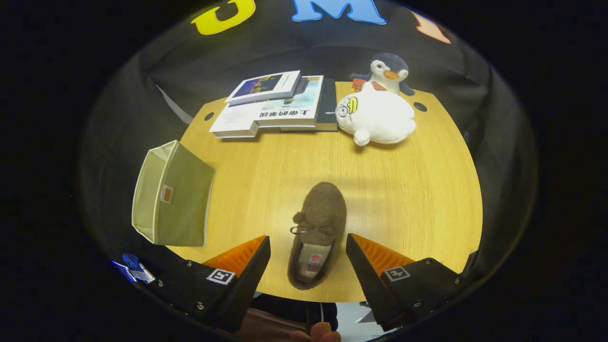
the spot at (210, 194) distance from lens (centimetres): 38.4
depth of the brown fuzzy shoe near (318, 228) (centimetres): 23.7
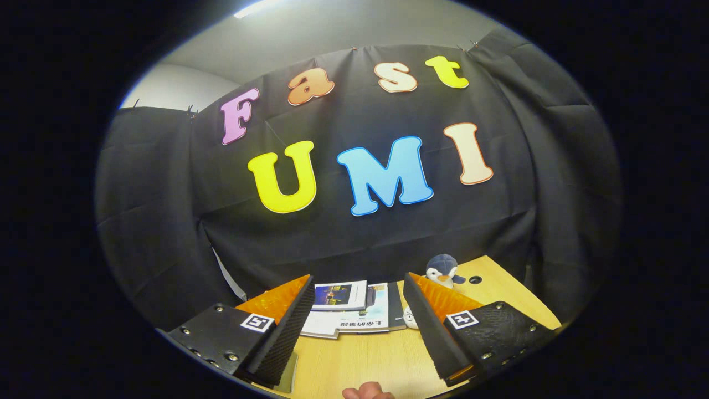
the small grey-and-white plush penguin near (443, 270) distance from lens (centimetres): 46.0
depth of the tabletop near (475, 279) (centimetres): 55.7
